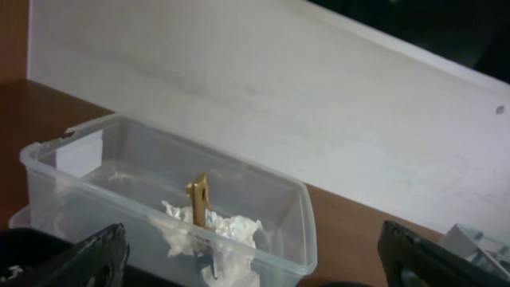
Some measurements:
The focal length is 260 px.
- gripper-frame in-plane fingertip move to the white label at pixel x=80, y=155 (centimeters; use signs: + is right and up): (-23.1, -9.0)
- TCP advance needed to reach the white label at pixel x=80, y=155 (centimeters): 22.7
